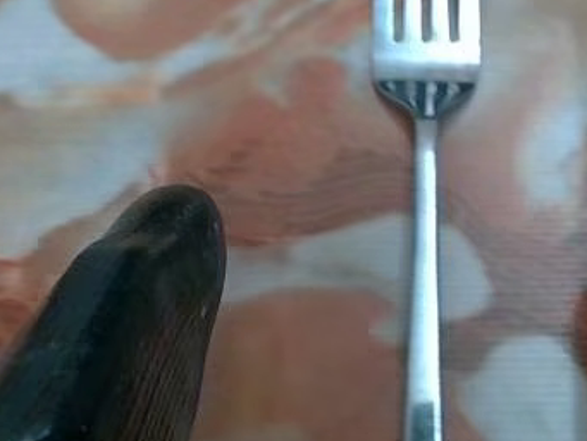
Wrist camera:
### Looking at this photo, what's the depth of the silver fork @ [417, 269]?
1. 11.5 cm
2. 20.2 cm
1

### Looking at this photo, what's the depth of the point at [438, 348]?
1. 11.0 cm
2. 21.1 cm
1

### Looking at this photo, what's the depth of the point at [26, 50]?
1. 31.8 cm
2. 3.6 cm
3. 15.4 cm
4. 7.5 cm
3

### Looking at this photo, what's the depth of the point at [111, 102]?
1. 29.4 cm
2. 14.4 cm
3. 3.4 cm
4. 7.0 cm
2

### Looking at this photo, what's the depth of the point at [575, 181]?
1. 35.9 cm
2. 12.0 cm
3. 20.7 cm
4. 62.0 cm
2

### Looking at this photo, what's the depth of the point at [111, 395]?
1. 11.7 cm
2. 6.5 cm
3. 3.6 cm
2

